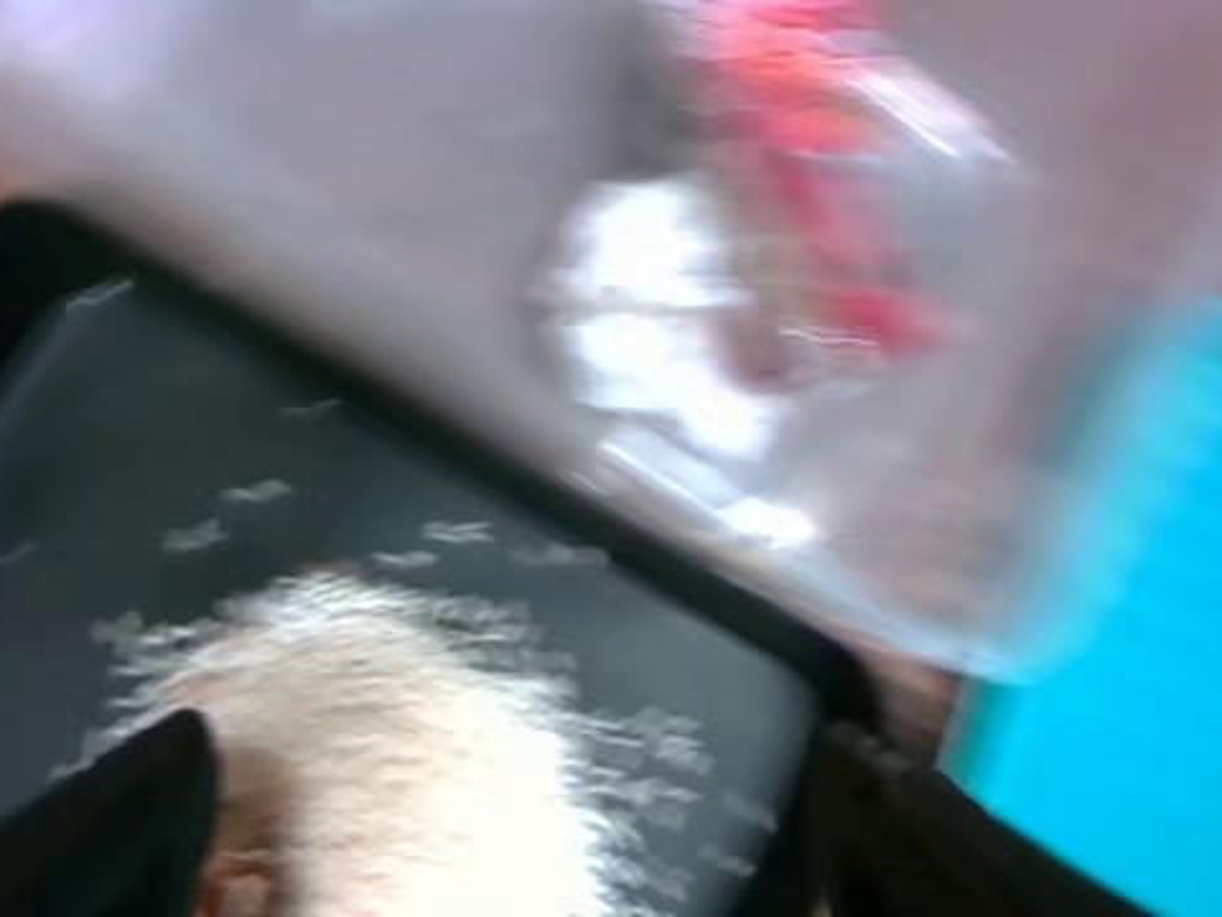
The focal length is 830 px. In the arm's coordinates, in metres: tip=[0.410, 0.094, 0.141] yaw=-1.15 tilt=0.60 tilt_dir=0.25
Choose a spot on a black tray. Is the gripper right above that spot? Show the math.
Black tray: pixel (82, 396)
Going straight down, the gripper lands at: (455, 647)
Gap right in the picture ≈ -0.106 m
Gap up in the picture ≈ 0.069 m
Picture right, in the arm's axes = (cos(yaw), sin(yaw)) = (cos(-1.15), sin(-1.15)) = (0.408, -0.913)
Picture up, in the arm's axes = (-sin(yaw), cos(yaw)) = (0.913, 0.408)
Move = gap right * picture right + gap up * picture up = -0.106 * (0.408, -0.913) + 0.069 * (0.913, 0.408) = (0.020, 0.125) m
New position = tip + move = (0.410, 0.094) + (0.020, 0.125) = (0.430, 0.219) m
Distance to move = sqrt(0.020^2 + 0.125^2) = 0.127 m
Lined up (within 0.02 m)? 0.127 >= 0.02, so no
